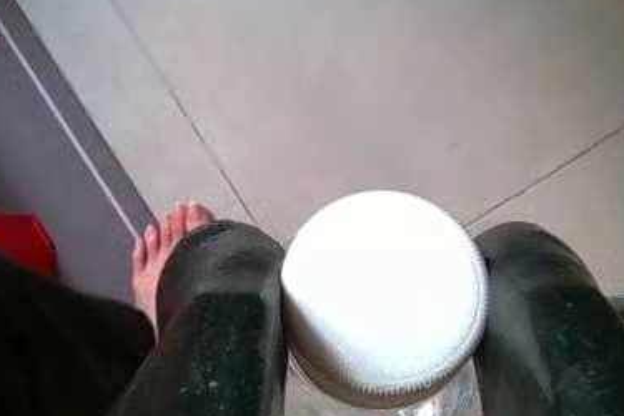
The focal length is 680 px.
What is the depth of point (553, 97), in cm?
63.8
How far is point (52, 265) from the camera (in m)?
0.73
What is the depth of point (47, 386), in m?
0.36
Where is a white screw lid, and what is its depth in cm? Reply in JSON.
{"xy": [381, 273], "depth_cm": 8.6}
